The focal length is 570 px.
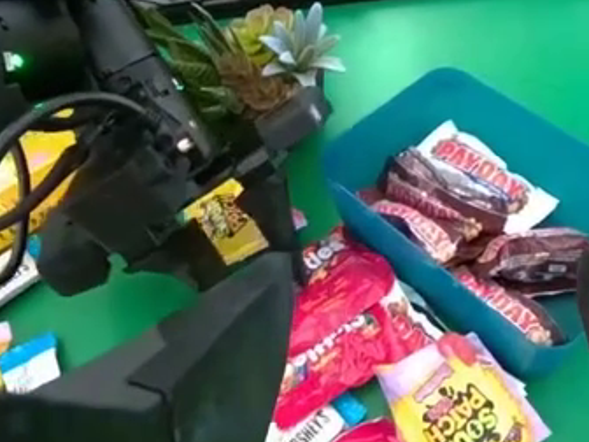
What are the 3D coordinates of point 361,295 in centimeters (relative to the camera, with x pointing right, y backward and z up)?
(4.2, -34.5, -4.5)

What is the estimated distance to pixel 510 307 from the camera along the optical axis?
1.018 ft

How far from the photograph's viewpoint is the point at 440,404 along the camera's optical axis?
282 millimetres

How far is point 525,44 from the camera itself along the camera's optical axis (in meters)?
0.481

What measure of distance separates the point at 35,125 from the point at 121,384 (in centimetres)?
21.7

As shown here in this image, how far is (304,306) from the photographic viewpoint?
35.0 centimetres

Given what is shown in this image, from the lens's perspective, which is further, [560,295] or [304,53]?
[304,53]

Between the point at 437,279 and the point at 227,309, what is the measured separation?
23.2 cm

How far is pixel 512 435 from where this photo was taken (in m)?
0.281

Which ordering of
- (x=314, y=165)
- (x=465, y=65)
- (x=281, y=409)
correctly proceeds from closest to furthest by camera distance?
1. (x=281, y=409)
2. (x=314, y=165)
3. (x=465, y=65)

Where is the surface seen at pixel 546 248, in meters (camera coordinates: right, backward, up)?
(0.149, -0.322, -0.017)

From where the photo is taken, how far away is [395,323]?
0.329 meters

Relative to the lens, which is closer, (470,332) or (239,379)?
(239,379)

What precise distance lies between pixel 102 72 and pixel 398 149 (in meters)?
0.193

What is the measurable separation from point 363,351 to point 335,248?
76 mm

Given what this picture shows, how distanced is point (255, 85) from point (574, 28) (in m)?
0.315

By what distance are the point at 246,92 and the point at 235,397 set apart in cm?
30.8

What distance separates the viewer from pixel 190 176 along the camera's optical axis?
32.7cm

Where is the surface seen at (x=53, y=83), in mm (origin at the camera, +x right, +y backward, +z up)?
(-105, -266, 61)

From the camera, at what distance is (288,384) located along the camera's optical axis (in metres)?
0.329

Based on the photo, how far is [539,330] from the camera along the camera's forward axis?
1.002ft

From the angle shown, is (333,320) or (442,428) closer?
(442,428)

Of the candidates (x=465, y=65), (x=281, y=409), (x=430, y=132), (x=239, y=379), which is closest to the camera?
(x=239, y=379)
